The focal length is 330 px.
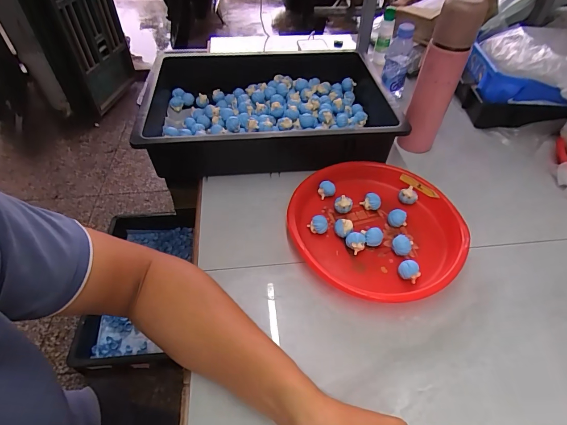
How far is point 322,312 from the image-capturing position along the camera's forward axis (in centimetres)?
43.3

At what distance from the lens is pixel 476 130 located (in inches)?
27.22

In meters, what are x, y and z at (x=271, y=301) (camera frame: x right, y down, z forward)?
(-0.015, 0.117, 0.437)

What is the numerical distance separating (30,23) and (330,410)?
2.124 m

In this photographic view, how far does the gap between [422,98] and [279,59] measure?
0.311 m

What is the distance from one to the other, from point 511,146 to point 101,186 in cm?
161.3

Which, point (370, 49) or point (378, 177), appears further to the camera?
point (370, 49)

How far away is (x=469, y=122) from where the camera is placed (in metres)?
0.701

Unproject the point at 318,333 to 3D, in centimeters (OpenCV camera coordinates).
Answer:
(4.3, 15.0, 41.5)

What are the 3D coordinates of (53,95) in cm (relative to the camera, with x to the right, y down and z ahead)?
(-134.3, -68.3, 192.9)

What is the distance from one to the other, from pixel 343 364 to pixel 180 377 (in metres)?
0.831

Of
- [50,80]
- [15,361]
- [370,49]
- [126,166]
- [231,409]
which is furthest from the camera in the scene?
[50,80]

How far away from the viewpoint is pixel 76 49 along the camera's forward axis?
165.3 cm

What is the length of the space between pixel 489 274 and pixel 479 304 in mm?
55

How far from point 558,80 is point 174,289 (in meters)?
0.710

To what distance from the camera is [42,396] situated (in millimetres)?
295

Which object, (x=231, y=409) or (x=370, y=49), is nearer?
(x=231, y=409)

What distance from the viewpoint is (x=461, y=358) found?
1.300 ft

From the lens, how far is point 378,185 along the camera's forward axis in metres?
0.573

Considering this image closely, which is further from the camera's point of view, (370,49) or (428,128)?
(370,49)

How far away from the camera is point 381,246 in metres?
0.492

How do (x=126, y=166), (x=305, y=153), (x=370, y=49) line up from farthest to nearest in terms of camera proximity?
(x=126, y=166) > (x=370, y=49) > (x=305, y=153)

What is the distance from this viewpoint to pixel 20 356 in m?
0.274
